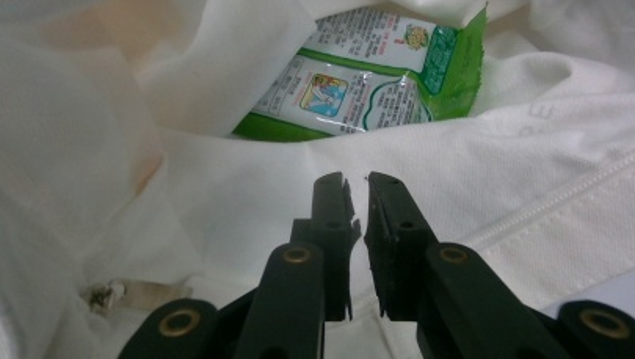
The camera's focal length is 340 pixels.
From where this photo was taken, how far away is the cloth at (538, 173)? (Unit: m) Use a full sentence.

The cloth at (538, 173) sits 0.130m from the camera.

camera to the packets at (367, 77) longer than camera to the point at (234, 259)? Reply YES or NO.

YES

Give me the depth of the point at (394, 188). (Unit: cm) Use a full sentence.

The z-distance from the camera to the point at (394, 188) is 9.5cm.

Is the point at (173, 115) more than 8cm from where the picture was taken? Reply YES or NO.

YES

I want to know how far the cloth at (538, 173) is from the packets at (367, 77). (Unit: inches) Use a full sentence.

Measured in 3D, the distance from the cloth at (538, 173) to the packets at (367, 77) is 3.8in.

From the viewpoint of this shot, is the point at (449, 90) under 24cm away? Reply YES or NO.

YES

